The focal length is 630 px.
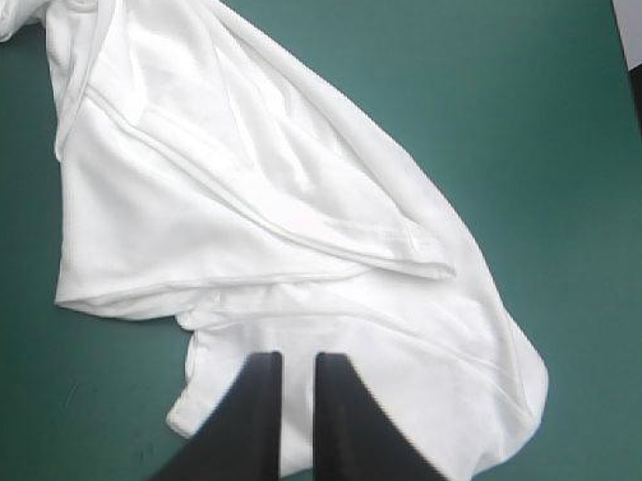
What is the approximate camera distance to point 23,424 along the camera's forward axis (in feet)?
1.196

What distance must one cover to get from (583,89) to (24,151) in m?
0.411

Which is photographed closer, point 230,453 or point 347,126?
point 230,453

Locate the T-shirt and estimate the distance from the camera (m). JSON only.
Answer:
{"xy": [241, 185], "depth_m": 0.411}

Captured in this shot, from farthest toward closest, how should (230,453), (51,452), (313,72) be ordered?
(313,72) > (51,452) > (230,453)

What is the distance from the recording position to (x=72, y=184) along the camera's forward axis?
0.396 metres

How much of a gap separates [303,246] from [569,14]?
30.0 cm

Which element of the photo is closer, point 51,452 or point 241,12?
point 51,452

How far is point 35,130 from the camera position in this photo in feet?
1.409

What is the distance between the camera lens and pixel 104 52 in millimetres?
426

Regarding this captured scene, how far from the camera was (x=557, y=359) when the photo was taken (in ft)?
1.369

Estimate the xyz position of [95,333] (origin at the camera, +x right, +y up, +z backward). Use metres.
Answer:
(-0.140, -0.058, -0.387)

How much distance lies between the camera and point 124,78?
0.420m

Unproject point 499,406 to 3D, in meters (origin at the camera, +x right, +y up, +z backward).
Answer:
(0.109, -0.101, -0.394)

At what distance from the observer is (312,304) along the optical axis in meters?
0.393

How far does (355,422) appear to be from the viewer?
9.2 cm

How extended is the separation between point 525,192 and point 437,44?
135 mm

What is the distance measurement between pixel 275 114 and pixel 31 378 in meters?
0.232
